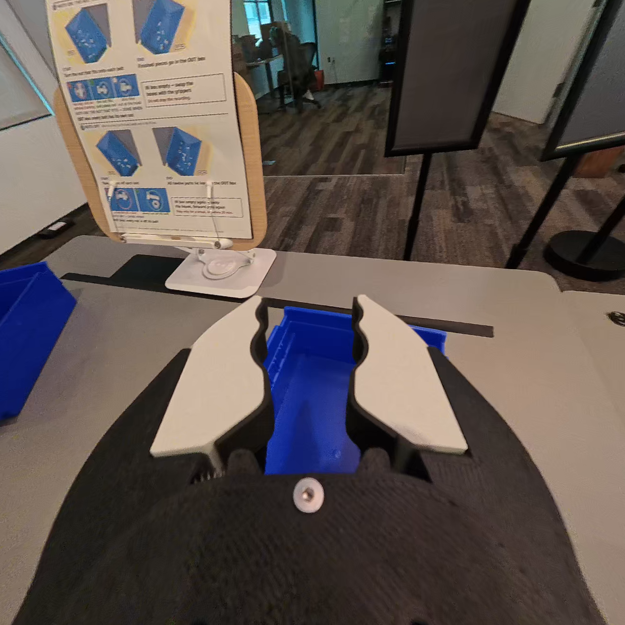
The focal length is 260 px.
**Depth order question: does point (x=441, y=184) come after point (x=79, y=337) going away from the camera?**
yes

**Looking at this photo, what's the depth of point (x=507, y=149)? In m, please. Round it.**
2.6 meters

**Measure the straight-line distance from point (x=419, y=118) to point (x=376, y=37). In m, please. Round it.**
6.4 meters

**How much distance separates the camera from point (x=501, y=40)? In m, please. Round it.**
0.5 meters

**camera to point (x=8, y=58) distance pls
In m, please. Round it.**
2.2 meters

